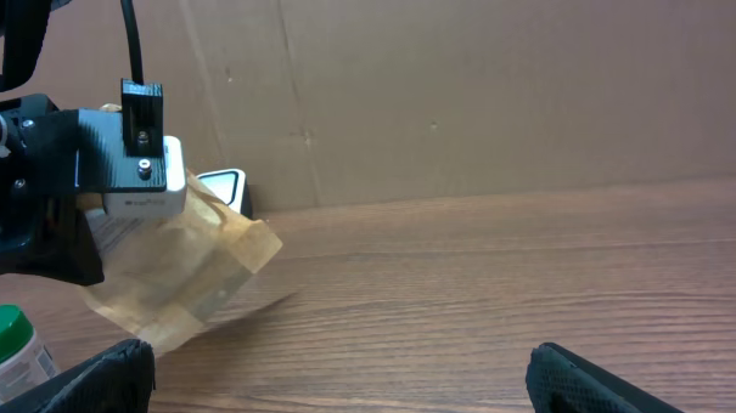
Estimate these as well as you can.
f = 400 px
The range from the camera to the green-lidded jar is 316 mm.
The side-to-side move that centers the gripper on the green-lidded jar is 275 mm left.
